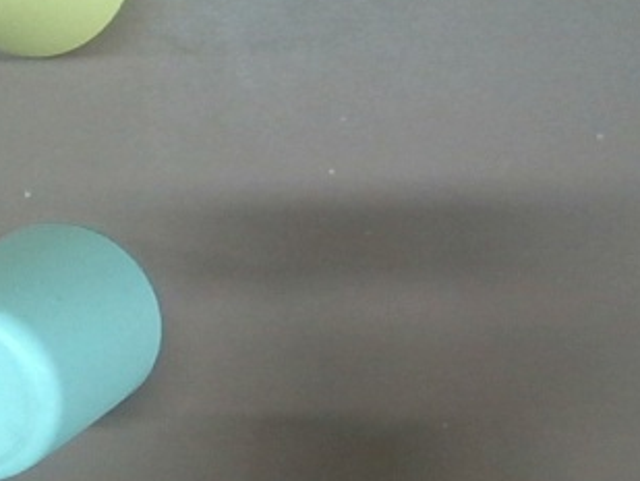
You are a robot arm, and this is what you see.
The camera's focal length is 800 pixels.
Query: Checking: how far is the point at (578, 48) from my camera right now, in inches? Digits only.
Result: 11.0
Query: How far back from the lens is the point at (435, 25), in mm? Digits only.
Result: 280
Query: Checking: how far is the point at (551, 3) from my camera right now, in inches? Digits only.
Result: 10.9
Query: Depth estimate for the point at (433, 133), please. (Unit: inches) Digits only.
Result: 11.2
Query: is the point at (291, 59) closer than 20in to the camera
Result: yes
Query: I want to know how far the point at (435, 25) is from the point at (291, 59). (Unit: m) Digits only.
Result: 0.050
